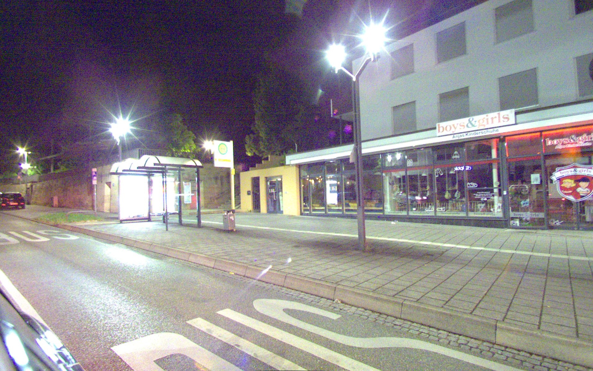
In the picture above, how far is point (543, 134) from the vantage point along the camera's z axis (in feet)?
30.5

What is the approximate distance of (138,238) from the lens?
951cm

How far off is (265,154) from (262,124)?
4.69m

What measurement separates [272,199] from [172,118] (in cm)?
1891

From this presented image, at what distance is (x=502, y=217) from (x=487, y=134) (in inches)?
106

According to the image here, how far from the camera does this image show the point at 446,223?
37.3ft

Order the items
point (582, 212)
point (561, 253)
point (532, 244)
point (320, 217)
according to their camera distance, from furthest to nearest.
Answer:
point (320, 217)
point (582, 212)
point (532, 244)
point (561, 253)

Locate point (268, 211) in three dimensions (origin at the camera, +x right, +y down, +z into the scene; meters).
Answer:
(-1.44, 1.61, 18.73)

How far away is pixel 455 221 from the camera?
36.5ft

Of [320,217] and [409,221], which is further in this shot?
[320,217]

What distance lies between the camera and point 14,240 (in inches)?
393

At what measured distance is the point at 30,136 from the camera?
55.6 m

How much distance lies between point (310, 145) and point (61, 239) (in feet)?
62.8

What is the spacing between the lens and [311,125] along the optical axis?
25.1m

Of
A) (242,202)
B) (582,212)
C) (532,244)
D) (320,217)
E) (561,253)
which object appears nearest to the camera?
(561,253)

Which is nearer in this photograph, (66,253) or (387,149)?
(66,253)

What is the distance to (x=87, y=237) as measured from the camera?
11.0m

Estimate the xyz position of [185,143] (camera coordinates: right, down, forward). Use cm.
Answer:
(-1149, -429, 3312)

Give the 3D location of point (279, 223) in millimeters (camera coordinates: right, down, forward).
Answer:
(-557, 1669, 13741)

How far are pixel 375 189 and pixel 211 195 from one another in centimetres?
1236

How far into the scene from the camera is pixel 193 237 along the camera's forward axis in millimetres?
9748

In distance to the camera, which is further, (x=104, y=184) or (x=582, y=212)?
(x=104, y=184)

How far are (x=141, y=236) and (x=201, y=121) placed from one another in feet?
196
